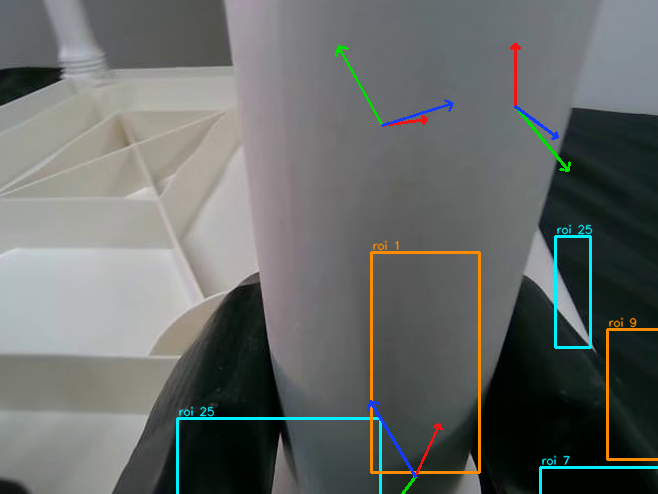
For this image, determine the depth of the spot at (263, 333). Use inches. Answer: 2.6
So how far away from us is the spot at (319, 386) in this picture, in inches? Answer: 2.3
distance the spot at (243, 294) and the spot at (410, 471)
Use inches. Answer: 1.5
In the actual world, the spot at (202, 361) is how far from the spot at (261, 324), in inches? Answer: 0.4
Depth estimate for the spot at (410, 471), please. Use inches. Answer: 2.5
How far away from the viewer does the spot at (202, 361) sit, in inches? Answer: 2.4
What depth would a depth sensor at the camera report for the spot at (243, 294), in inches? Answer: 2.8
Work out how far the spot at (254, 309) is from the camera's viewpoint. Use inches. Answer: 2.7
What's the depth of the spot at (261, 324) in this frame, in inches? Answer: 2.6
